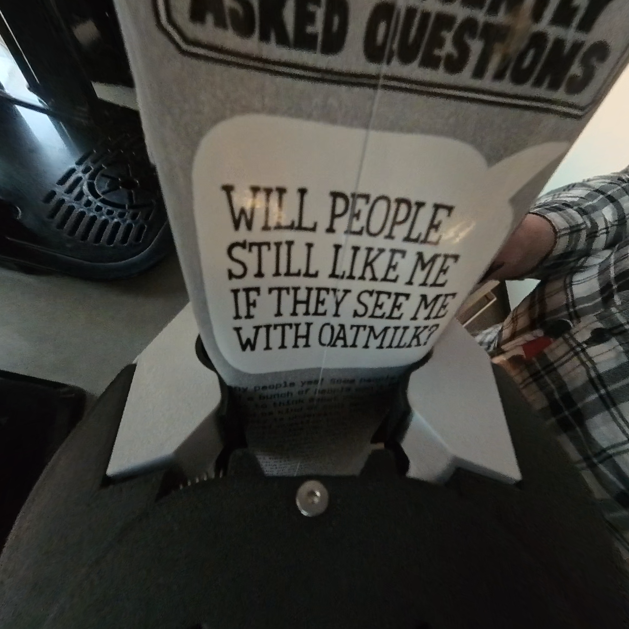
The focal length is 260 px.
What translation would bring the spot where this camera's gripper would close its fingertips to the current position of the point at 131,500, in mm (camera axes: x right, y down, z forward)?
(-36, 52, -99)

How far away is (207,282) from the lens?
0.193ft

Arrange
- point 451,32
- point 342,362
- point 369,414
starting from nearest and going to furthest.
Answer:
point 451,32 < point 342,362 < point 369,414

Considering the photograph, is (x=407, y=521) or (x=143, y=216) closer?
(x=407, y=521)

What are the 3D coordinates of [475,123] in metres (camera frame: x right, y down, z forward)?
(0.028, -0.033, 0.046)

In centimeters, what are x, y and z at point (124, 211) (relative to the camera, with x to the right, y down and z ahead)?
(-16.2, -8.8, 22.6)

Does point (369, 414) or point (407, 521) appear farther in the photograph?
point (369, 414)

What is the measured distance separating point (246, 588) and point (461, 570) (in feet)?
0.108

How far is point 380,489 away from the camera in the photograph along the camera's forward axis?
5.0 cm

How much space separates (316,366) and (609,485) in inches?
11.48

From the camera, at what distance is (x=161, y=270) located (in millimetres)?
232

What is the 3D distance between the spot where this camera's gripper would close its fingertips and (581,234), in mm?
254

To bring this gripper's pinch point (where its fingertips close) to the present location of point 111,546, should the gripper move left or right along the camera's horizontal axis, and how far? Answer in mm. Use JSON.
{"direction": "left", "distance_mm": 34}

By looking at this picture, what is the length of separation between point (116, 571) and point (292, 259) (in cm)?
6.0

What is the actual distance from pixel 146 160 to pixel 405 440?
32.0 centimetres

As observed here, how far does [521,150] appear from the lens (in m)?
0.049

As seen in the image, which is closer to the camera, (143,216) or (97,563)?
(97,563)

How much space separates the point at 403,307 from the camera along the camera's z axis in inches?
2.68

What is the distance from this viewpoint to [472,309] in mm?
1722

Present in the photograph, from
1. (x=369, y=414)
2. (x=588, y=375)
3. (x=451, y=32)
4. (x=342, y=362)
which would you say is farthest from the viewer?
(x=588, y=375)

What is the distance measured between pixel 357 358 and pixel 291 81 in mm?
64

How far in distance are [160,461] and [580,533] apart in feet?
0.274

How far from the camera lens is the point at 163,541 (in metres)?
0.044

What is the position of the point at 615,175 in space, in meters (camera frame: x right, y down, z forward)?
(0.305, -0.141, 0.267)

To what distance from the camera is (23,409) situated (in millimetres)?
157

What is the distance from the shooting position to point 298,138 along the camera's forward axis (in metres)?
0.045

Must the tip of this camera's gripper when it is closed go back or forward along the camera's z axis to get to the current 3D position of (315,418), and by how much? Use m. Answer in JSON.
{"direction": "back", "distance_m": 0.055}
